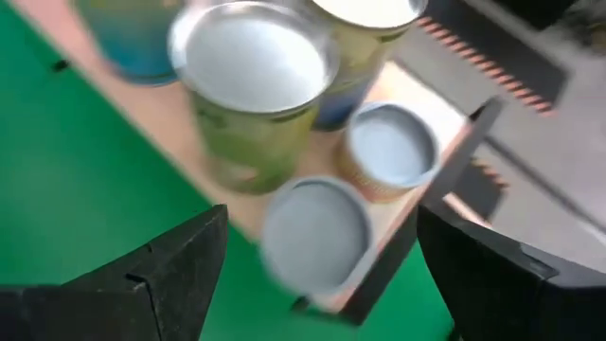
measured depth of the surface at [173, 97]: 0.230 metres
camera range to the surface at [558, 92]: 1.599 metres
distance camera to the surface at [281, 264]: 0.167 metres
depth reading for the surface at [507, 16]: 1.781 metres
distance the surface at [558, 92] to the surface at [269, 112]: 2.042 metres
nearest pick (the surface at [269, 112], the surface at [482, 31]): The surface at [269, 112]
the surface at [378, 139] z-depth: 0.208 metres
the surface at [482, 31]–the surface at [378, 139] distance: 1.905 metres
